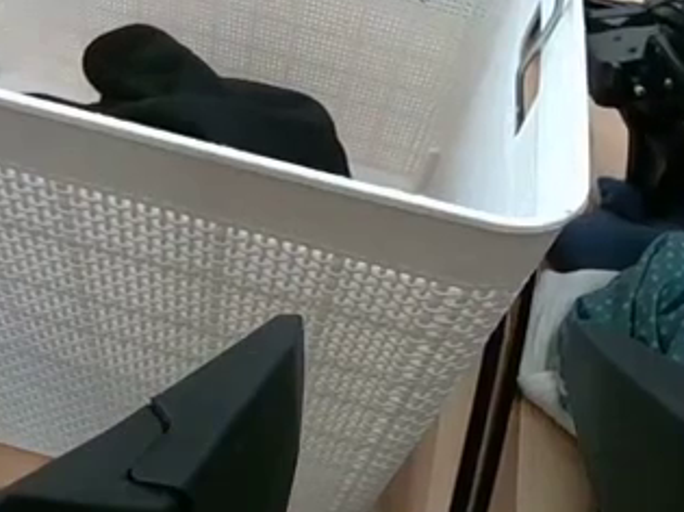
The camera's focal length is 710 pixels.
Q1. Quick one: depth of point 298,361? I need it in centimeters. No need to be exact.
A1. 10 cm

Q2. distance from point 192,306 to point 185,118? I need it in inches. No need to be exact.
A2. 6 in

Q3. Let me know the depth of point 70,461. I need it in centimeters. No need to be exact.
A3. 7 cm

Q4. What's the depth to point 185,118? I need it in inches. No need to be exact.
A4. 14 in

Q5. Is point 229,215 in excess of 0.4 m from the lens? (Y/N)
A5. N

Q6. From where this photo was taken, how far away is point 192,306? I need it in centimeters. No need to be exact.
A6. 24 cm

